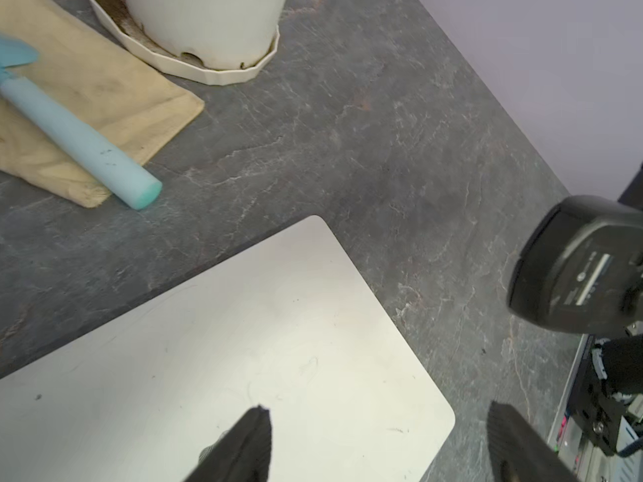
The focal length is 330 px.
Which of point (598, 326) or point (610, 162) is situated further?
point (610, 162)

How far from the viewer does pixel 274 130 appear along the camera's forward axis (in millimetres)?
348

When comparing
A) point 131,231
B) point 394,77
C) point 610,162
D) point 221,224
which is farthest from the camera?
point 610,162

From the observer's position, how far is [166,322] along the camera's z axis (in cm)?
23.5

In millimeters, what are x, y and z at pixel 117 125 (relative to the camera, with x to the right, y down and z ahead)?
(-154, -84, 286)

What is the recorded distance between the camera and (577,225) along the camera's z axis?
0.338 feet

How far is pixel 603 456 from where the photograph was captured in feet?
1.08

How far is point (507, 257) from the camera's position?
40.3 cm

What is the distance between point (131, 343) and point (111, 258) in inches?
2.36

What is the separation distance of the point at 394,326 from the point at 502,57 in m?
0.53

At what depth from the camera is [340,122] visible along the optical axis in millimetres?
388

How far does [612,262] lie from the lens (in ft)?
0.35

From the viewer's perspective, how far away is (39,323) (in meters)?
0.22

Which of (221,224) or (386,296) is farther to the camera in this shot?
(386,296)

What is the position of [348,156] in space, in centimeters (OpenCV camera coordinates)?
(3.2, -8.9, 37.1)

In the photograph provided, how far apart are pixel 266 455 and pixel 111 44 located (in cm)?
34.0

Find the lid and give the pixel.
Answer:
(153,356)

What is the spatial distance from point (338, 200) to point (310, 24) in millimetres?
248
